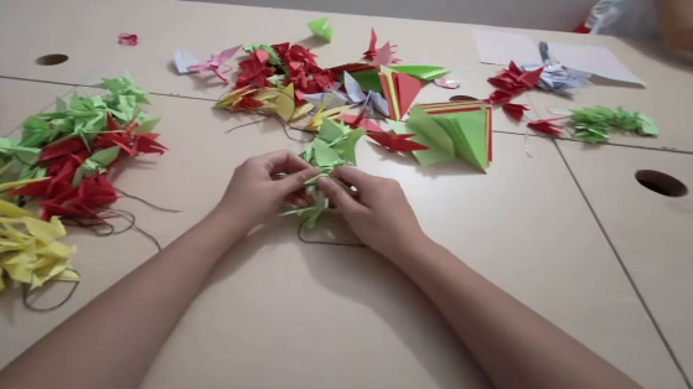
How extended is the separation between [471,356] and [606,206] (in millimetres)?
301

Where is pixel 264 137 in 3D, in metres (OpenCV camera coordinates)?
(-0.111, -0.101, 0.512)

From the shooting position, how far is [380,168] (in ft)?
1.639

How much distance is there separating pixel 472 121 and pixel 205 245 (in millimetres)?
380

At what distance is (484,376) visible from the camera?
1.093 ft

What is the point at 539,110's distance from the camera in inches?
25.19

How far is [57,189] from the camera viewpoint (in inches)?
15.11

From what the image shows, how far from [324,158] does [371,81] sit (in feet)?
0.752

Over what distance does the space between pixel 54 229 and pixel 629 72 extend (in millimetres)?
1009

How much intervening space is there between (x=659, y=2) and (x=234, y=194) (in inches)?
41.36

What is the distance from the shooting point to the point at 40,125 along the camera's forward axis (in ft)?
1.309

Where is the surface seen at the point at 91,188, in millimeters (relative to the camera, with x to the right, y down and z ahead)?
(-265, -7, 381)

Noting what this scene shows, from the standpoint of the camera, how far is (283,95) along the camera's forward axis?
1.709ft

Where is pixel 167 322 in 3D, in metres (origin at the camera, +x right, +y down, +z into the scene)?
(-0.138, 0.127, 0.312)

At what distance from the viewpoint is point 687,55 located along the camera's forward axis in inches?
34.14

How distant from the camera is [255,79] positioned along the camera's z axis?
55.0 centimetres

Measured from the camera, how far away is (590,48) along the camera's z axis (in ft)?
2.831
